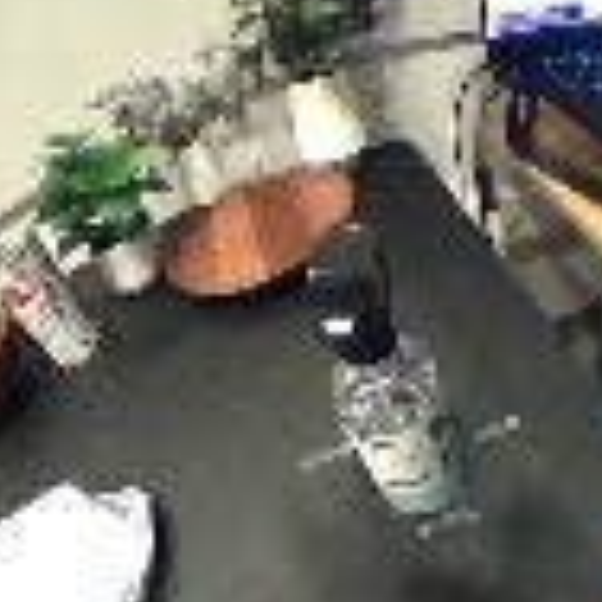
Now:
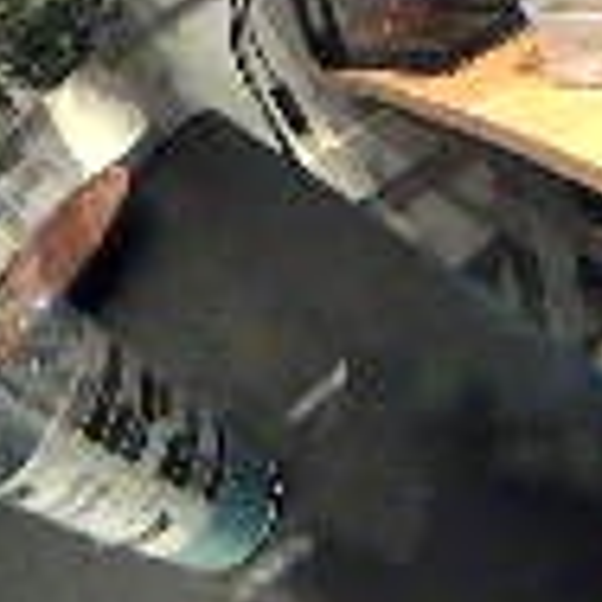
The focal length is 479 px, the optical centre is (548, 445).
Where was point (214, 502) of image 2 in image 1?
[444, 474]
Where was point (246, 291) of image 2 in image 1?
[448, 335]
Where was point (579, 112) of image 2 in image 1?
out of view
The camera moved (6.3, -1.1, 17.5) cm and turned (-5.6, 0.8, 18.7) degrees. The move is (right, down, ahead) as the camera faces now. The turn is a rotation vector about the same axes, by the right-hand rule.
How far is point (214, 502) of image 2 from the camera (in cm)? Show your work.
Same point in image 1: (444, 474)
Lens distortion: too large to triangulate
Depth by eye ≈ 17.3 cm
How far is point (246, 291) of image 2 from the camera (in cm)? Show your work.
Same point in image 1: (448, 335)
Lens distortion: too large to triangulate
Depth by eye ≈ 29.0 cm
